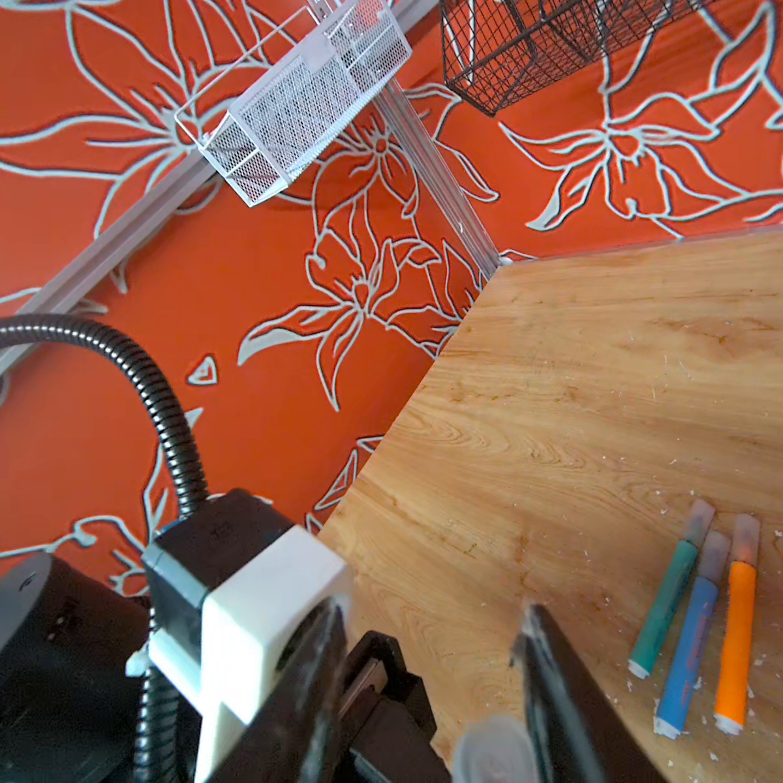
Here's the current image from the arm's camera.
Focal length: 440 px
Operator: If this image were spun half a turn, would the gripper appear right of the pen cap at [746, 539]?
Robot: Yes.
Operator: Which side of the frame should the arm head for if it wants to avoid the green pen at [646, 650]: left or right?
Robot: Left.
